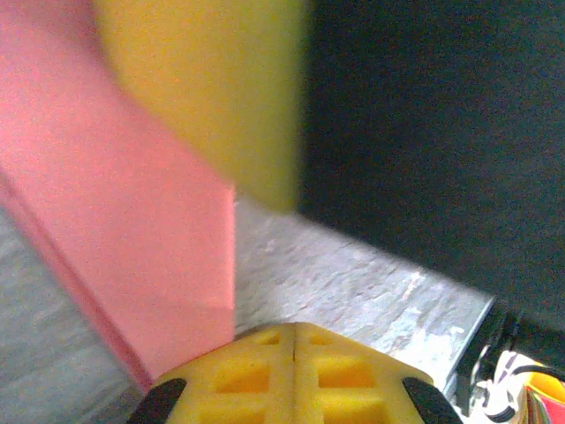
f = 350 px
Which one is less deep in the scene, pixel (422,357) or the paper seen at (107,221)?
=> the paper seen at (107,221)
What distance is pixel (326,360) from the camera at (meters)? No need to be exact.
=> 0.07 meters
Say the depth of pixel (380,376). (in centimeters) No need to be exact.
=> 6 centimeters
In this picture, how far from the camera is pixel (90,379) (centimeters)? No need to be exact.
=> 6 centimeters
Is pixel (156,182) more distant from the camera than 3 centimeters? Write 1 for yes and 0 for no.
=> 1
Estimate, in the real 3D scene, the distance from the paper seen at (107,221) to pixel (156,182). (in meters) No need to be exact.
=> 0.01 meters
